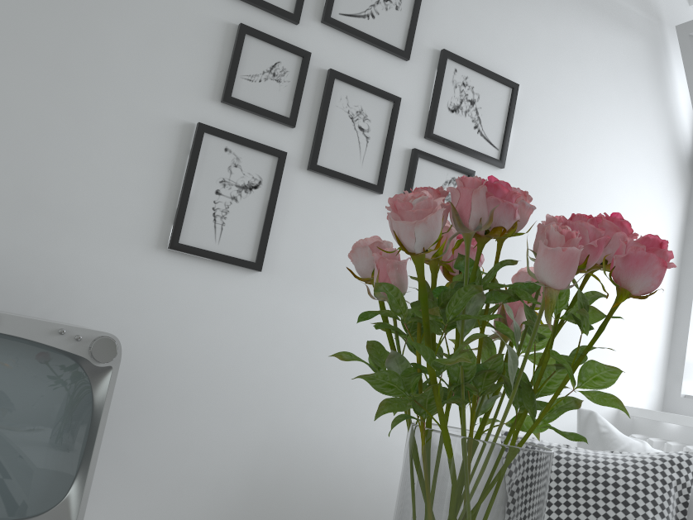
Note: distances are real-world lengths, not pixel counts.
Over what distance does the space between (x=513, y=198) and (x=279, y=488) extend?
1.25 metres

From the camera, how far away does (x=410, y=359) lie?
6.60 ft

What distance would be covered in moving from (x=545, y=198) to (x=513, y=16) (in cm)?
57

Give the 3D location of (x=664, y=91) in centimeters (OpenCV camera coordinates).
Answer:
(112, -60, 257)

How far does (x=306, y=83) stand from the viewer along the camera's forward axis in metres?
1.89

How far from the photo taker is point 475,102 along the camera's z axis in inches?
84.3

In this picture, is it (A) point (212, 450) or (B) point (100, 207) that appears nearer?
(B) point (100, 207)

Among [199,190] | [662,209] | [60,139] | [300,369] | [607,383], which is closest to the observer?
[607,383]

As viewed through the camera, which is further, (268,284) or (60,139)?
(268,284)

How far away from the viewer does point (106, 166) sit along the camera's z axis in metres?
1.64

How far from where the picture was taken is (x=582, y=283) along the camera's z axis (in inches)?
33.4

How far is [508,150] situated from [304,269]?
777mm

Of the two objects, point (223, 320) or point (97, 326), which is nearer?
point (97, 326)

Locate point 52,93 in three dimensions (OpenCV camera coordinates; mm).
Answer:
(-631, -357, 1587)

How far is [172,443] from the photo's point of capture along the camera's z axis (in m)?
1.69

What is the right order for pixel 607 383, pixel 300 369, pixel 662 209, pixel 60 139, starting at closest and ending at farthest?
pixel 607 383
pixel 60 139
pixel 300 369
pixel 662 209

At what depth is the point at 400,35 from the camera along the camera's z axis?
2020 millimetres

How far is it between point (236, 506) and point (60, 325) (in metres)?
0.76

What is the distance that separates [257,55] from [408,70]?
457 millimetres

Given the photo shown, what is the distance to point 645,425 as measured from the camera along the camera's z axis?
7.87 ft

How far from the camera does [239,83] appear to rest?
1.79 meters

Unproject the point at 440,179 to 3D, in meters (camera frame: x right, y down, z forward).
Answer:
(0.27, -0.23, 2.07)

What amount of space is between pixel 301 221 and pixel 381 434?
61cm
